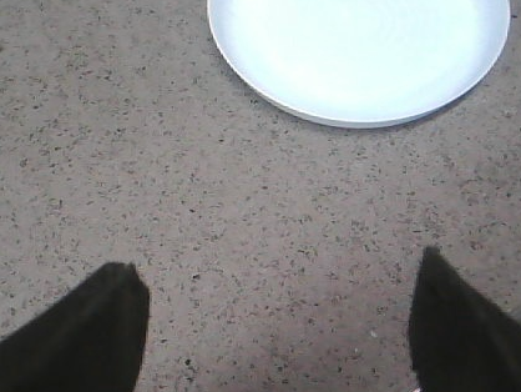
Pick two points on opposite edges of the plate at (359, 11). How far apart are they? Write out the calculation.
Actual span ≈ 18.1 cm
Edge pixels: (208, 13), (509, 13)
Span in pixels = 509 - 208 = 301 px
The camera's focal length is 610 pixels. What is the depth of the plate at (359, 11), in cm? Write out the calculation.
Depth = focal length × actual span / span in pixels = 610 × 18.1 / 301 = 36.7 cm
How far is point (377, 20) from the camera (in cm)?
38.7
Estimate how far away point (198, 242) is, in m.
0.32
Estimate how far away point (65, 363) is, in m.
0.09
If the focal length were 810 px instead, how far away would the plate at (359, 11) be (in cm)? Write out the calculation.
Depth = focal length × actual span / span in pixels = 810 × 18.1 / 301 = 48.7 cm
